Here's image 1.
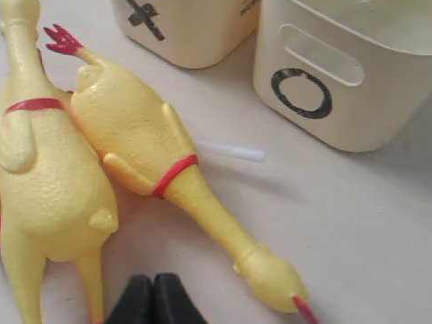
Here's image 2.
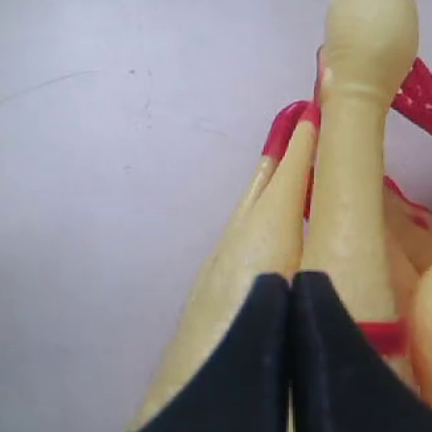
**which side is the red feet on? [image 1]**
Left.

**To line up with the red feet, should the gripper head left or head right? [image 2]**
Right.

